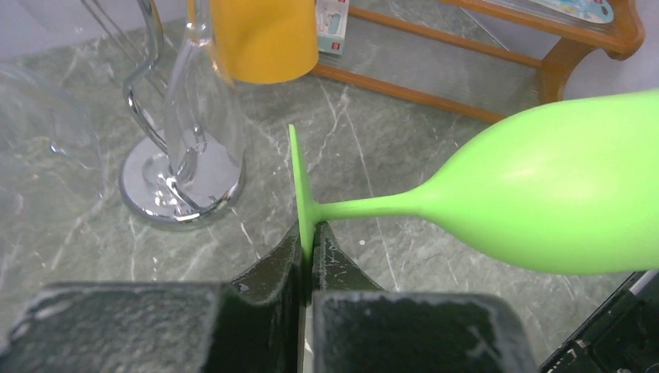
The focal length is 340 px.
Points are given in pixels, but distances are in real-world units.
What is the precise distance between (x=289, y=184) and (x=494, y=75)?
0.43m

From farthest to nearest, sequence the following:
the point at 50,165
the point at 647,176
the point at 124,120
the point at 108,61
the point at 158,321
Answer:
1. the point at 108,61
2. the point at 124,120
3. the point at 50,165
4. the point at 647,176
5. the point at 158,321

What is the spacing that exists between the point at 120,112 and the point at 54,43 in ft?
0.55

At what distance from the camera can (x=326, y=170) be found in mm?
457

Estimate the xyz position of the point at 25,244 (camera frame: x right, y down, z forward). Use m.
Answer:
(-0.327, 0.060, 0.357)

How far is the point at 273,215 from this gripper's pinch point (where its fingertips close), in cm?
27.3

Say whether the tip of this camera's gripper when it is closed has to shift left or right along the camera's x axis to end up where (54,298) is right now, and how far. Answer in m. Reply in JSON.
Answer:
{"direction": "left", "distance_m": 0.022}

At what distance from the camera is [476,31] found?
66.4 cm

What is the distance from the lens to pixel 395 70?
569 mm

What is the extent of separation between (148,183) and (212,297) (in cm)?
41.0

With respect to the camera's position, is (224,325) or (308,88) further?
(308,88)

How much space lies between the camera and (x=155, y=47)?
0.762 ft

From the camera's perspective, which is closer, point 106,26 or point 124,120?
point 124,120

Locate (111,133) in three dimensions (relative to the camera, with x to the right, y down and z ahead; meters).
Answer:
(-0.285, -0.073, 0.437)

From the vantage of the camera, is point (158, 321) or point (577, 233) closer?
point (158, 321)

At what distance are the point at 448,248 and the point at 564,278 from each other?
157mm

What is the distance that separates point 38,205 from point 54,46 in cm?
26.8

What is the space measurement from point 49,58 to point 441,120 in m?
0.59

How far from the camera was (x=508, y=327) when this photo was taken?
3.2cm

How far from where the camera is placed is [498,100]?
1.869ft

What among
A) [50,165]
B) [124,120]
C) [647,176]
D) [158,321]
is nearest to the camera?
[158,321]

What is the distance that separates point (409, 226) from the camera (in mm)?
434

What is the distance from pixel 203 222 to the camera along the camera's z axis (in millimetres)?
393

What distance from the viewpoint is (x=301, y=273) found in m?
0.09

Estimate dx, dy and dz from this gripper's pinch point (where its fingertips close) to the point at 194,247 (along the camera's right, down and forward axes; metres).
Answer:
(-0.147, 0.050, 0.233)

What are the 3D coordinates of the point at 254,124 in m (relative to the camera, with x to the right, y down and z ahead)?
(-0.105, -0.091, 0.476)

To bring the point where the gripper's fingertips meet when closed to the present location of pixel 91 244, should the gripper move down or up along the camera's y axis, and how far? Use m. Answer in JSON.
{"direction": "down", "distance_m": 0.044}
